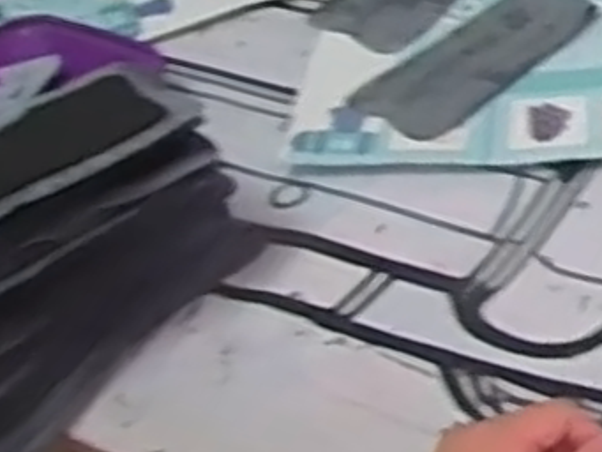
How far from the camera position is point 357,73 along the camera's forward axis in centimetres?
103.5

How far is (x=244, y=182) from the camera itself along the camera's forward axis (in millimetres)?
910

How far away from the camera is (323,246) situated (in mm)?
885

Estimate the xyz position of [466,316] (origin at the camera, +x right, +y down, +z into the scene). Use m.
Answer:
(0.108, 0.060, 0.789)

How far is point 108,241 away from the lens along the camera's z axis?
31.24 inches

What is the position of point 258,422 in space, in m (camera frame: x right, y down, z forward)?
(-0.025, 0.122, 0.766)

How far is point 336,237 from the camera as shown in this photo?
888 mm

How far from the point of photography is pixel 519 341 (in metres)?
0.767

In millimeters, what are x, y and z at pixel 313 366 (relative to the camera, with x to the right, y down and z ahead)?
(8, 90, 790)

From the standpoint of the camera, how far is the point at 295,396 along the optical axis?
30.43 inches

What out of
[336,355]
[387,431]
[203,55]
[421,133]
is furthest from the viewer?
[203,55]

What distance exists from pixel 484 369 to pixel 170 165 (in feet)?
0.788

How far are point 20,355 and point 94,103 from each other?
0.550 feet

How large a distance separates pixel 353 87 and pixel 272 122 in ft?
0.251

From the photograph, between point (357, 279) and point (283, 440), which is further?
point (357, 279)

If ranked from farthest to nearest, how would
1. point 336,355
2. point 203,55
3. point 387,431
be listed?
point 203,55 > point 336,355 > point 387,431

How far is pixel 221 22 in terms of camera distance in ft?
3.852

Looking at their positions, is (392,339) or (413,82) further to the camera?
(413,82)

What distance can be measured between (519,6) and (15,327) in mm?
528

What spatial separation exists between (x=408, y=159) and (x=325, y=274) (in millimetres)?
135

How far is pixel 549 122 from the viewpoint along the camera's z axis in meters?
0.905

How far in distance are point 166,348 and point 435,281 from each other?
7.31 inches
